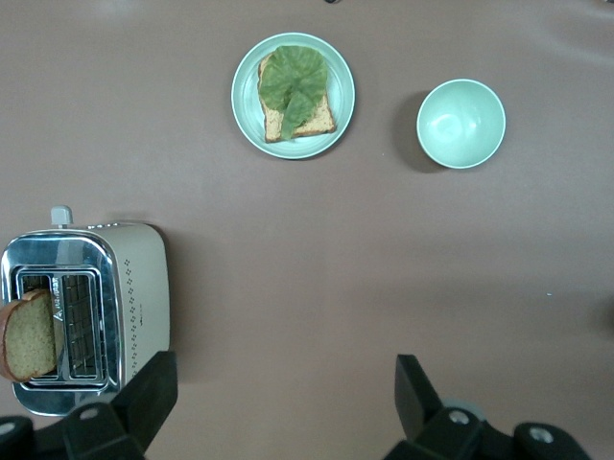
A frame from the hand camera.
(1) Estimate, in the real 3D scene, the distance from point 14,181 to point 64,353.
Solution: approximately 34.5 cm
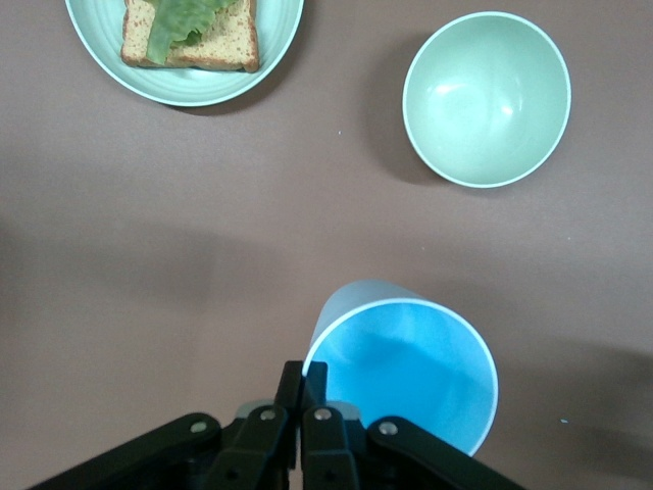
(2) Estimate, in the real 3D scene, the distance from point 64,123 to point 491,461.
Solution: approximately 54.5 cm
